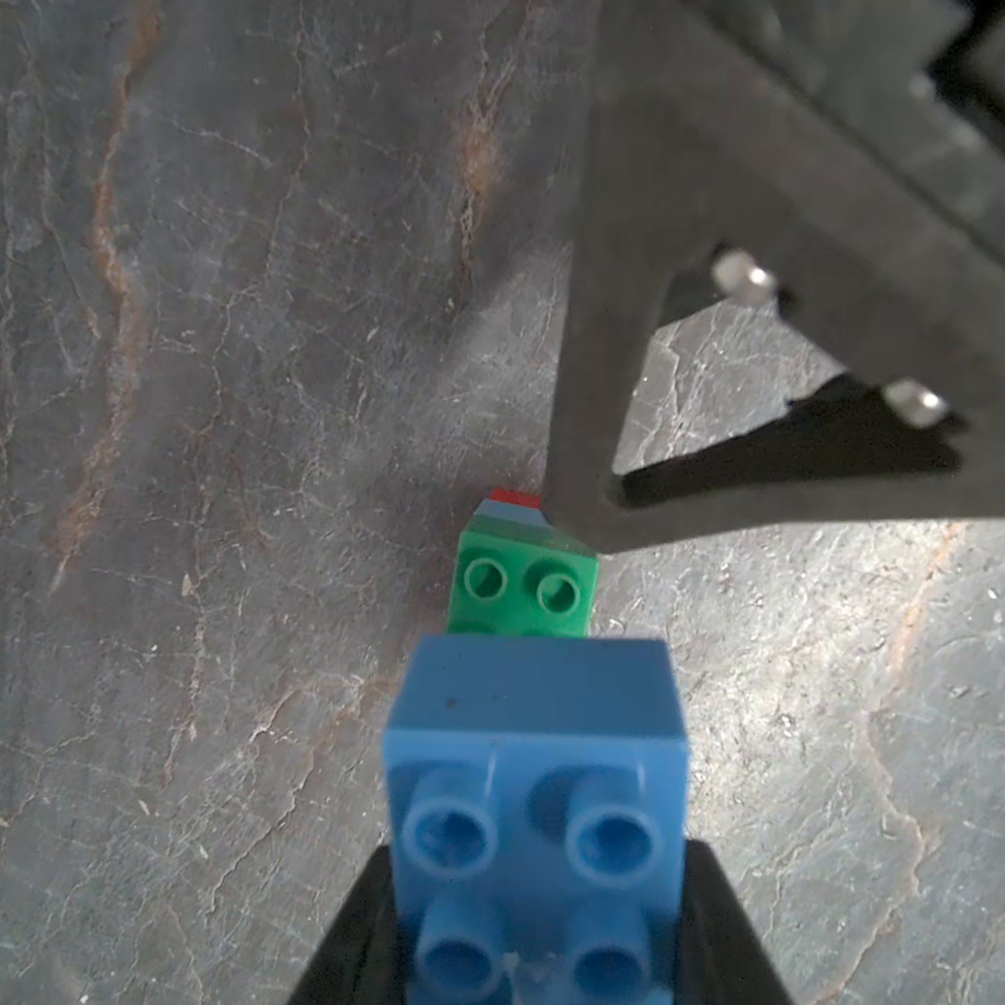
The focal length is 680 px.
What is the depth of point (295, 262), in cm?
19.8
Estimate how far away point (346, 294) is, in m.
0.198
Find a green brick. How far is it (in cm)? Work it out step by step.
Pixel: (525, 572)
Opposite edges: (454, 572), (594, 590)
Apparent size = sqrt((594 - 454)^2 + (590 - 572)^2) = 141 px
Real size: about 3.0 cm
Depth = focal length * real size / apparent size = 680 * 3.0 / 141 = 14.5 cm
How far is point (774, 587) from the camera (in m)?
0.204
